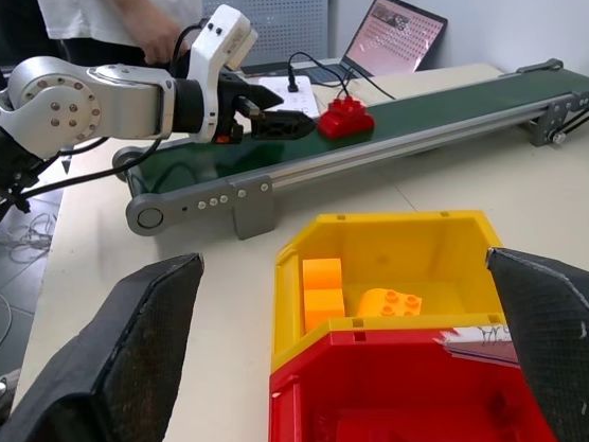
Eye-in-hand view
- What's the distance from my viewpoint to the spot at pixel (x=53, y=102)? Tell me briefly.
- The camera is 324 mm from the spot at pixel (x=53, y=102).
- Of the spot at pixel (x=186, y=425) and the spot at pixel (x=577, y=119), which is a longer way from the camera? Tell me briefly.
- The spot at pixel (x=577, y=119) sits farther back.
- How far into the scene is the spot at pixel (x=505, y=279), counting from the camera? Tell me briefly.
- Estimated at 93 mm.
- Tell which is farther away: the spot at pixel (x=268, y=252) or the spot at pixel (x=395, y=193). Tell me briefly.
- The spot at pixel (x=395, y=193) is more distant.
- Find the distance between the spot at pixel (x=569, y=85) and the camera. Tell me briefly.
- 618 mm or so.
